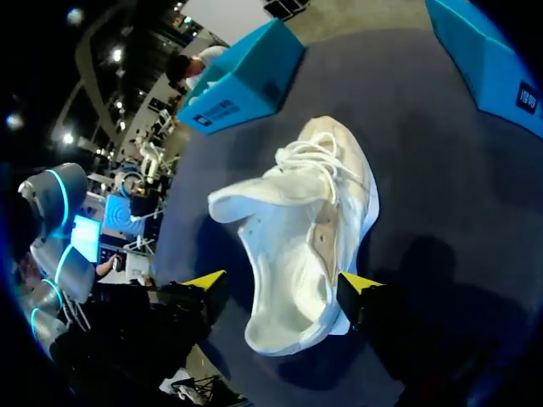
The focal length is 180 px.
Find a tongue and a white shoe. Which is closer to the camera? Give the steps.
Tongue: at (242, 192), depth ~ 10.1 cm
White shoe: at (319, 190), depth ~ 12.7 cm
Depths: 10.1 < 12.7
Answer: tongue
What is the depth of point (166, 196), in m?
2.87
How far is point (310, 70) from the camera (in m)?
0.34
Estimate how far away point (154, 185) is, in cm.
257.8
